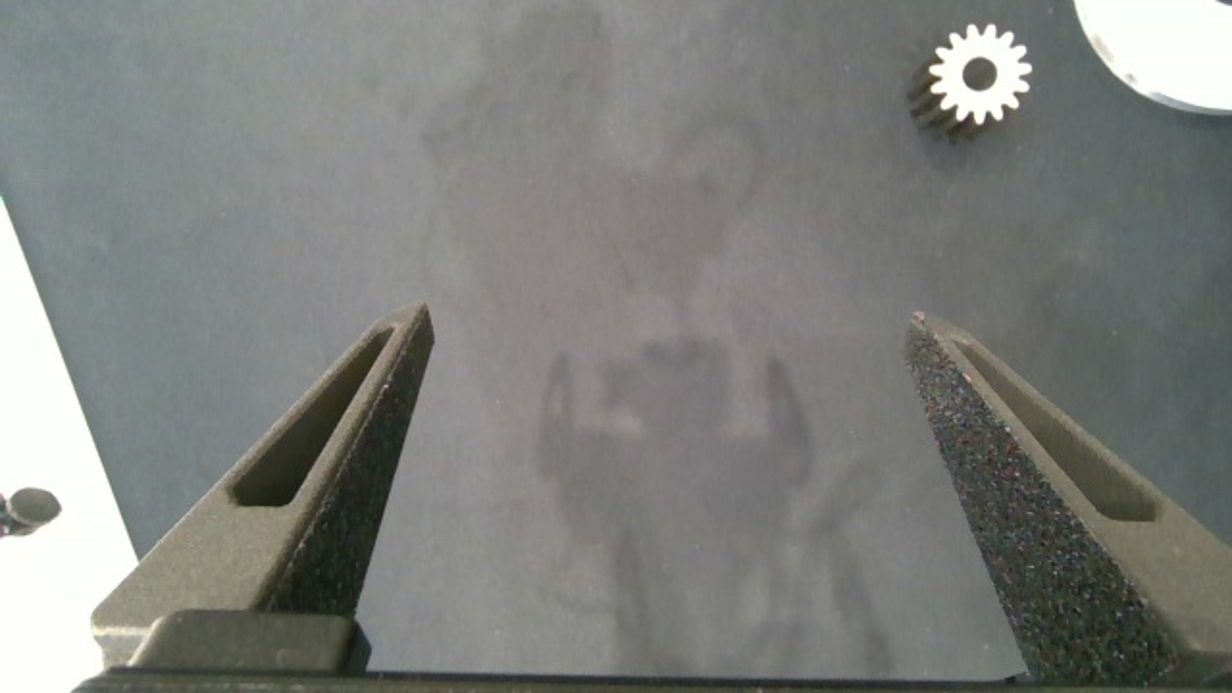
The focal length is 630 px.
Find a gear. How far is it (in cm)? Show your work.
Location: (969, 85)
Opposite edges: (935, 51), (1003, 111)
Size in the image = sqrt((1003 - 935)^2 + (111 - 51)^2) = 91 px
Physical size: about 3.9 cm
Depth = focal length * physical size / size in the image = 630 * 3.9 / 91 = 27.0 cm
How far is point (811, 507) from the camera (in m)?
0.30
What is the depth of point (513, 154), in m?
0.31
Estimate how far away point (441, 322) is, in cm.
31.3
